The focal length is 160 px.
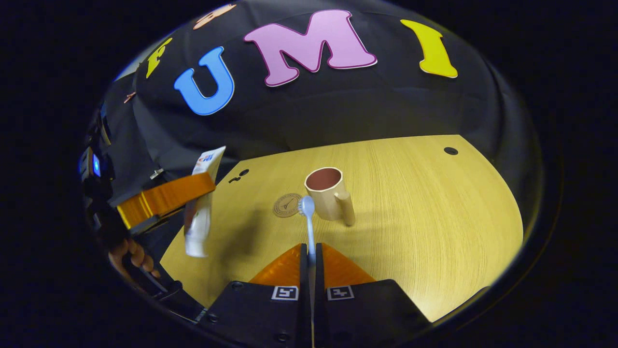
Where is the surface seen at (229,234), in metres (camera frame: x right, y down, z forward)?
(-0.232, 0.183, 0.378)

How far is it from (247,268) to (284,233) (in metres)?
0.13

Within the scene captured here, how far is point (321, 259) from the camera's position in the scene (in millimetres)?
111

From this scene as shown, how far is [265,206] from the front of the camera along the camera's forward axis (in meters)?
0.44

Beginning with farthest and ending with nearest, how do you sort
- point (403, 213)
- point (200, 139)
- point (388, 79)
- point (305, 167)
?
point (200, 139) > point (305, 167) > point (388, 79) > point (403, 213)

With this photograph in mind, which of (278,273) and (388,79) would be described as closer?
(278,273)

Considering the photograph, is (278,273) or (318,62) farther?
(318,62)

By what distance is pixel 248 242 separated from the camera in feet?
1.11

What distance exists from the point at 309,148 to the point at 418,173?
44.2 centimetres

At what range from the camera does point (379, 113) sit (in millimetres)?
439

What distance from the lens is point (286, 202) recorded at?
16.75 inches

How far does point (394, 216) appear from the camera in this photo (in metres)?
0.28

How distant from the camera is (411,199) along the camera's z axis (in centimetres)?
29.0

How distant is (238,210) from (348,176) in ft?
1.20

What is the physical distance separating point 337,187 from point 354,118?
344 mm

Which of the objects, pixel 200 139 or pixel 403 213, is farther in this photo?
pixel 200 139

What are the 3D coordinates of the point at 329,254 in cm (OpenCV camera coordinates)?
(1.7, 7.4, 11.9)

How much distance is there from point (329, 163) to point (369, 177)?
164mm

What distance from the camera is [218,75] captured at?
37.9 cm

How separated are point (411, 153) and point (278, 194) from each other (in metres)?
0.45

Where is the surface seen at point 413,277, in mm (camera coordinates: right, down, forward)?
(168, 182, 156)

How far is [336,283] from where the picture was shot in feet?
0.25

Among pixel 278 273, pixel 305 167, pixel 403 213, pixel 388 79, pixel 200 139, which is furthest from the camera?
pixel 200 139
